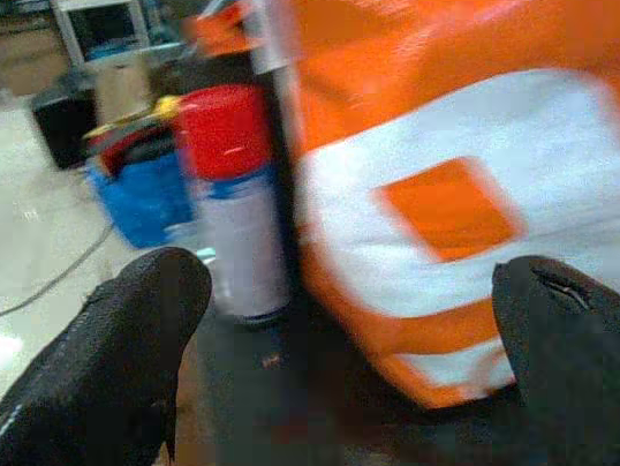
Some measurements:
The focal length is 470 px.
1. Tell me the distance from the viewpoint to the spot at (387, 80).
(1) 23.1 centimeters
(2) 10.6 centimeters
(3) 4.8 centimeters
1
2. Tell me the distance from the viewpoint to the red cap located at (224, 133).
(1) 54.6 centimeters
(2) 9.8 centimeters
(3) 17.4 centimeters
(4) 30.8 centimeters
4
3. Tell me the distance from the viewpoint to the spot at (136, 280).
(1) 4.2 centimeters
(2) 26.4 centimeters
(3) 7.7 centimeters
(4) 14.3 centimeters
3
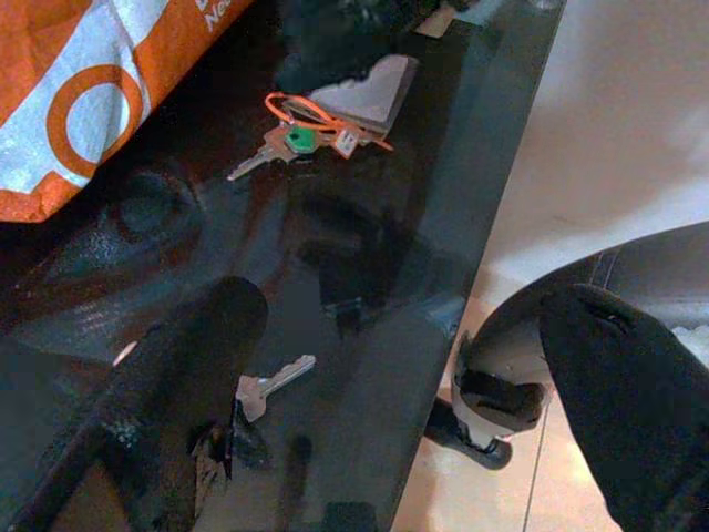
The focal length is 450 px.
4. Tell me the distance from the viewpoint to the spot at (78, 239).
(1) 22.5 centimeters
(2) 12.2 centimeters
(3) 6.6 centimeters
1
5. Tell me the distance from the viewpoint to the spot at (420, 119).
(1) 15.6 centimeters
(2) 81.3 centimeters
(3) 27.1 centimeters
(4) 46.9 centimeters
3
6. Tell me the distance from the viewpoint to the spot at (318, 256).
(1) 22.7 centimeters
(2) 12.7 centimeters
1
